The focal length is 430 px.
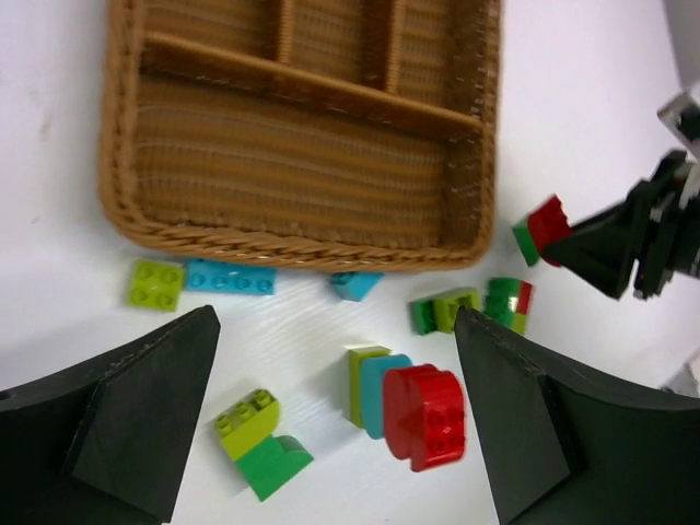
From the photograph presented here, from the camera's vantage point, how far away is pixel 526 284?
1.368 ft

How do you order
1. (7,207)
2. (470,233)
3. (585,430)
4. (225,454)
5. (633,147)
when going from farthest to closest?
1. (633,147)
2. (470,233)
3. (225,454)
4. (7,207)
5. (585,430)

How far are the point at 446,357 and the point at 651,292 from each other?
0.18 meters

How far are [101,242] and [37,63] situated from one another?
119 millimetres

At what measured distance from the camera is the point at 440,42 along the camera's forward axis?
1.302 ft

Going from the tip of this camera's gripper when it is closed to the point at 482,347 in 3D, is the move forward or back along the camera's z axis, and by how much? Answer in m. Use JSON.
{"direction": "back", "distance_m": 0.029}

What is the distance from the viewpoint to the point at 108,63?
0.24 m

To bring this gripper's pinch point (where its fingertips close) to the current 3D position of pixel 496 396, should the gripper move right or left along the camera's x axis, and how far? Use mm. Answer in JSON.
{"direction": "right", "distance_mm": 43}

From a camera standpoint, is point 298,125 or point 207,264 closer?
point 207,264

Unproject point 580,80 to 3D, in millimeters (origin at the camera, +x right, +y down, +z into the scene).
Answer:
(268, -216, 503)

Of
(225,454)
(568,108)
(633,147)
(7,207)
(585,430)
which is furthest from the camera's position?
(633,147)

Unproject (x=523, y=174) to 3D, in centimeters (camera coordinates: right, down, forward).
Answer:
(18.3, -9.6, 46.2)

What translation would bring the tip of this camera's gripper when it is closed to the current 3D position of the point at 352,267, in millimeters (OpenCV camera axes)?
(6, -15, 159)

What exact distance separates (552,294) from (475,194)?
18.8 centimetres

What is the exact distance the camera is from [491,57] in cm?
36.7

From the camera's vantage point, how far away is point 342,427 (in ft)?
1.20

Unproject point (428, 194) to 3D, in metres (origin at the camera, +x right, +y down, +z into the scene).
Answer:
(0.069, -0.064, 0.397)

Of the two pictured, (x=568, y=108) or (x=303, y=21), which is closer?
(x=303, y=21)

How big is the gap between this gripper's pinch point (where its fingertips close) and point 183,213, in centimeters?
19.7

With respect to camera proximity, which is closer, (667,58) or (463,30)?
(463,30)

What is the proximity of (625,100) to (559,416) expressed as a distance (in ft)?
1.98

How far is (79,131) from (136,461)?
267 millimetres

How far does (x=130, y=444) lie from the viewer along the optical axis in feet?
0.30

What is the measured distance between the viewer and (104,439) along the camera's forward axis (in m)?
0.08

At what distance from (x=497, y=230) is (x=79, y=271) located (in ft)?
1.22

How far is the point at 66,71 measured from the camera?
0.28 m

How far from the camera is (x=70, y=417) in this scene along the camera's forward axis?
0.07 metres
